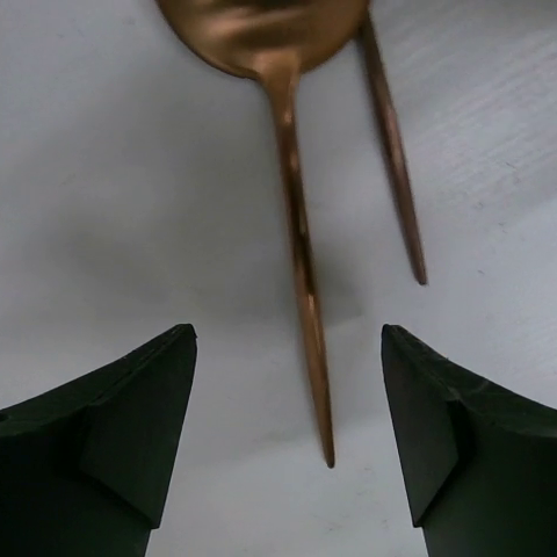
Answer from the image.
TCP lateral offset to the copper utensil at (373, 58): right by 2.4 centimeters
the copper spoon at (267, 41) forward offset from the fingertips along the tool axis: 3.1 centimeters
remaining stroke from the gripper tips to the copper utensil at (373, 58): 3.4 centimeters
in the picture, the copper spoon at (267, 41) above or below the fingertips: above
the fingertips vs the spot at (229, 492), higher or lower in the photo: higher
